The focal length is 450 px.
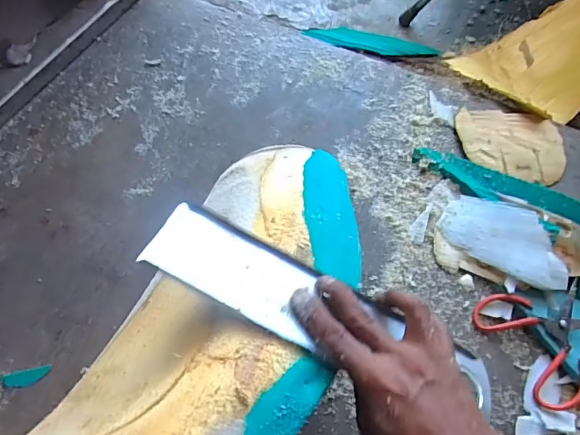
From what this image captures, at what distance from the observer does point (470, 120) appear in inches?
30.97

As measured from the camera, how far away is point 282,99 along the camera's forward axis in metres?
0.830

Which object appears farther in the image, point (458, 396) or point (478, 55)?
point (478, 55)

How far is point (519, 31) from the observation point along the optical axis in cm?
91.8

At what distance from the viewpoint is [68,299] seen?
0.647 m

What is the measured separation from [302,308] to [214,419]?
107mm

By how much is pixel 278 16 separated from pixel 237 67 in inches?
14.14

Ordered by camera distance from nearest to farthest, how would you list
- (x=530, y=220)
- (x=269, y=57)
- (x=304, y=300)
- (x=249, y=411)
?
1. (x=249, y=411)
2. (x=304, y=300)
3. (x=530, y=220)
4. (x=269, y=57)

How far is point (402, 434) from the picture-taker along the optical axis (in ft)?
0.981

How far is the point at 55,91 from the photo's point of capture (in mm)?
843

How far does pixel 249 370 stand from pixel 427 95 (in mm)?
673

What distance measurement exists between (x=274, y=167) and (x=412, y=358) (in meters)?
0.286

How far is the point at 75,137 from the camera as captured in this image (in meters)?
0.788

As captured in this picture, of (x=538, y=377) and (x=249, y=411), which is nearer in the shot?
(x=249, y=411)

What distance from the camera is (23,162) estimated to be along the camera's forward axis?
770 millimetres

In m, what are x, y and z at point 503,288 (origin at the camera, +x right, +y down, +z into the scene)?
(0.299, 0.099, 0.625)

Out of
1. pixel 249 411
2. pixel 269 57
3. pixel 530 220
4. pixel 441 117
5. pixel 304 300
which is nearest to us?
pixel 249 411

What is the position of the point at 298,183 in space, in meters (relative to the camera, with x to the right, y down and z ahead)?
(0.009, -0.038, 0.503)

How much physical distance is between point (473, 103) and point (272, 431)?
0.715 meters

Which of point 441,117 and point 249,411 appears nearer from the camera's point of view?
point 249,411

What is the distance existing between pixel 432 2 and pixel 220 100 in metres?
0.651

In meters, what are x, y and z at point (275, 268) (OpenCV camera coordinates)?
(-0.013, 0.044, 0.381)

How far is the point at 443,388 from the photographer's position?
314 millimetres
